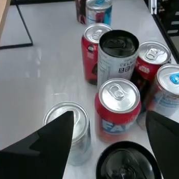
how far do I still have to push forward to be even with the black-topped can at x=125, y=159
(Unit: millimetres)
Something like 18 mm.
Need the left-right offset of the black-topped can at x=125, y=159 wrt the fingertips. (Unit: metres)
Close to 0.018 m right.
